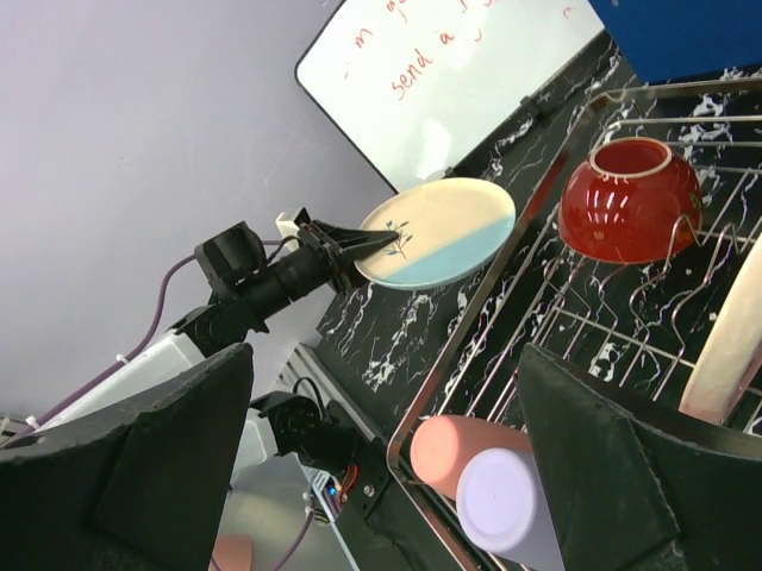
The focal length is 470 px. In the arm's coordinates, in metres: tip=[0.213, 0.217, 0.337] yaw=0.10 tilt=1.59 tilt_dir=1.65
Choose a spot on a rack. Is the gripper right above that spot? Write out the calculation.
Rack: pixel (634, 324)
Where the gripper would land: (729, 533)
Offset right in the image ≈ 0.000 m
Offset up in the image ≈ 0.175 m
Image right, in the arm's axes = (cos(yaw), sin(yaw)) = (cos(0.10), sin(0.10)) = (0.995, 0.100)
Image up, in the arm's axes = (-sin(yaw), cos(yaw)) = (-0.100, 0.995)
Move = offset right · image right + offset up · image up = 0.000 · (0.995, 0.100) + 0.175 · (-0.100, 0.995) = (-0.017, 0.174) m
Goal = tip + move = (0.213, 0.217) + (-0.017, 0.174) = (0.196, 0.391) m
Length of the move = √((-0.017)² + 0.174²) = 0.175 m
Lined up (within 0.02 m)? 0.175 ≥ 0.02, so no
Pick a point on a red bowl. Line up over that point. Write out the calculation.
Red bowl: pixel (628, 193)
Where the gripper would land: (729, 533)
Offset right in the image ≈ 0.062 m, after correcting for the viewing angle (in raw pixels, the point is left of the landing spot)
Offset up in the image ≈ 0.206 m
Image right, in the arm's axes = (cos(yaw), sin(yaw)) = (cos(0.10), sin(0.10)) = (0.995, 0.100)
Image up, in the arm's axes = (-sin(yaw), cos(yaw)) = (-0.100, 0.995)
Move = offset right · image right + offset up · image up = 0.062 · (0.995, 0.100) + 0.206 · (-0.100, 0.995) = (0.041, 0.211) m
Goal = tip + move = (0.213, 0.217) + (0.041, 0.211) = (0.254, 0.428) m
Length of the move = √(0.041² + 0.211²) = 0.215 m
Lined up before moving (within 0.02 m)? 0.215 ≥ 0.02, so no
